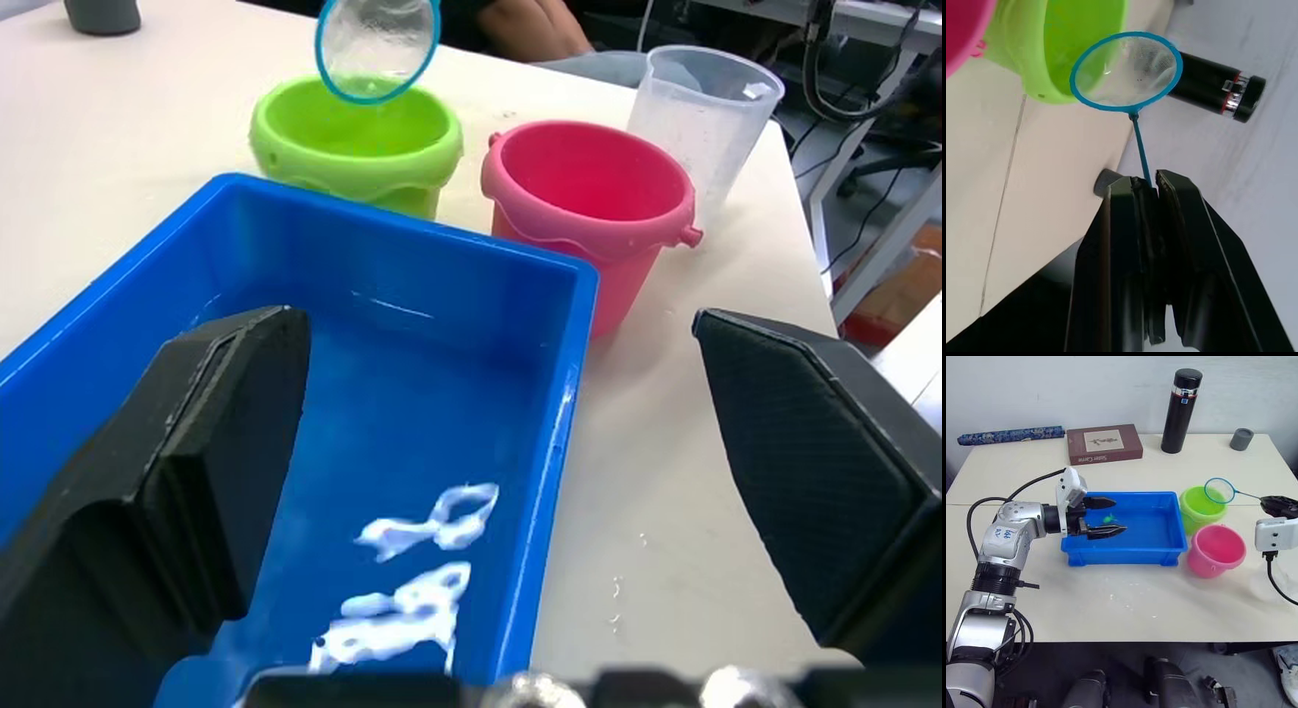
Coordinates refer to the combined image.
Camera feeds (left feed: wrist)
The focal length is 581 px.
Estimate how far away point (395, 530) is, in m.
0.235
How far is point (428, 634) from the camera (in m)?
0.210
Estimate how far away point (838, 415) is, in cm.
6.6
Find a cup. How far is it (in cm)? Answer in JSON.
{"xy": [704, 115], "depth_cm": 36.8}
